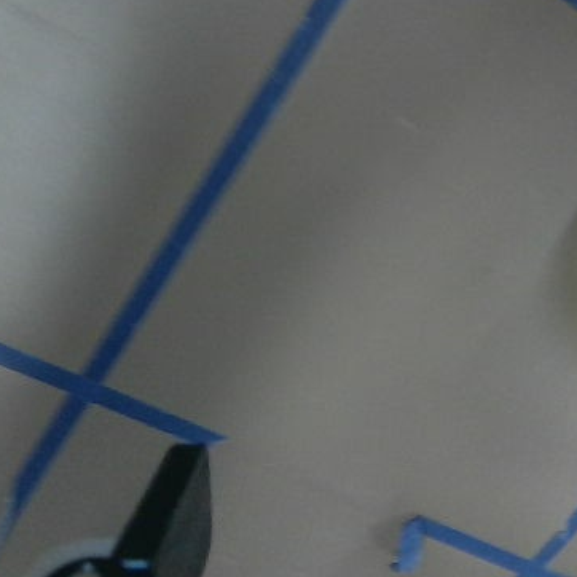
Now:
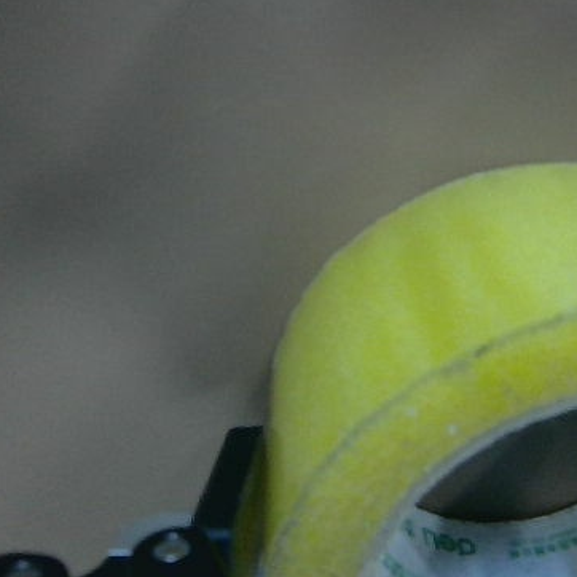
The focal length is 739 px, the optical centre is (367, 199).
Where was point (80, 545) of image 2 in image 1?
out of view
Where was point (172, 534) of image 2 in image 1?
on the gripper
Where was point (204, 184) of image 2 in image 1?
out of view
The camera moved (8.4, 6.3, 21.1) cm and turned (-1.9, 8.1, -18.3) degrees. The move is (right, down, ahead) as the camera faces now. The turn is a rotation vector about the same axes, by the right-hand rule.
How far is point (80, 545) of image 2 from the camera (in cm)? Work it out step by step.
Same point in image 1: out of view, so can't triangulate
Depth by eye ≈ 17.4 cm
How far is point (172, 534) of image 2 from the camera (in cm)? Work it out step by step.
Same point in image 1: it moves with the camera, so can't triangulate
Depth by eye ≈ 10.7 cm
